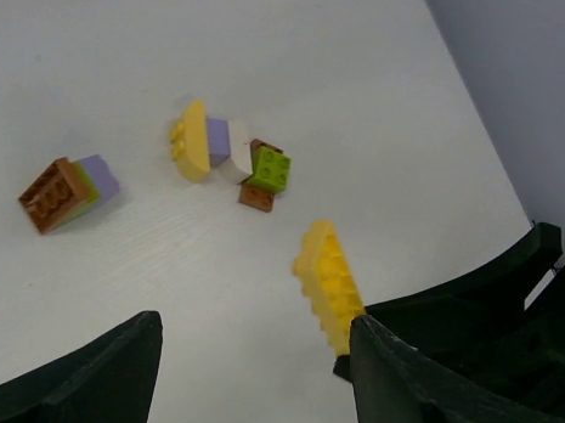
Which side edge of the image is the lilac brick located at 219,142 not nearer to than the yellow lego located at 321,268, left or right?
[a] left [b] right
=> b
Would moving the lilac brick located at 219,142 a bit to the right, as the camera sees it, bring it sideways closer to the yellow lego located at 321,268?
[a] yes [b] no
=> a
If you moved straight from the lens to each object at the same pace, which trip, to the yellow lego located at 321,268 or the lilac brick located at 219,142, would be slower?
[a] the yellow lego [b] the lilac brick
=> b
If a banner gradually covered the image from the top down, which of the yellow lego located at 321,268 or the lilac brick located at 219,142 would be hidden first?
[a] the lilac brick [b] the yellow lego
=> a
Cutting a taut straight cable from the camera to each object, which object, the yellow lego located at 321,268 or the lilac brick located at 219,142, gets the shorter cable?
[a] the yellow lego [b] the lilac brick
=> a
